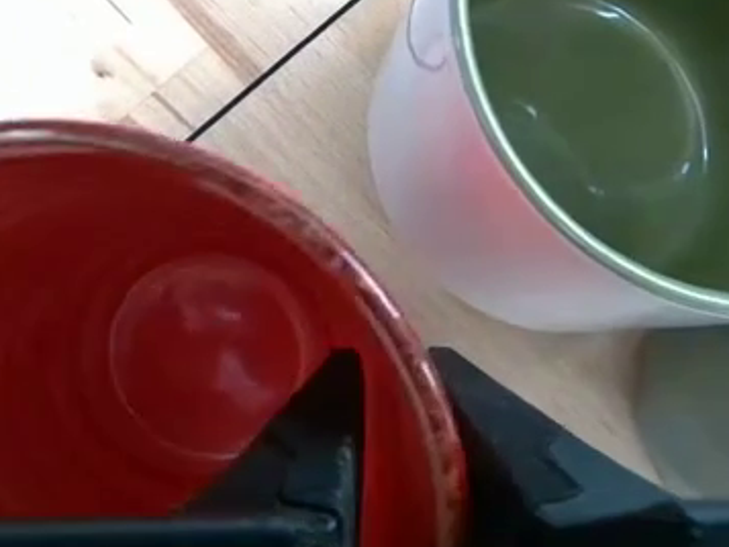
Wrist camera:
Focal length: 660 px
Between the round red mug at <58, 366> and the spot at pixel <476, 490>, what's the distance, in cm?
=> Roughly 9.1 cm.
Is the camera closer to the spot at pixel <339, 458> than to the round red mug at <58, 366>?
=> Yes.
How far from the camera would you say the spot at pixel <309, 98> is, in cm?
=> Roughly 18.1 cm.
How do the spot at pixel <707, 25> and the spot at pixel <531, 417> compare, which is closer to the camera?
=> The spot at pixel <531, 417>.
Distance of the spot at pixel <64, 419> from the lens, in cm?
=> Roughly 13.1 cm.
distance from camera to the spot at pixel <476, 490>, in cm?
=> Roughly 7.8 cm.
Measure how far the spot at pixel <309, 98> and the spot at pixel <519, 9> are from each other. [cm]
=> Roughly 6.1 cm.
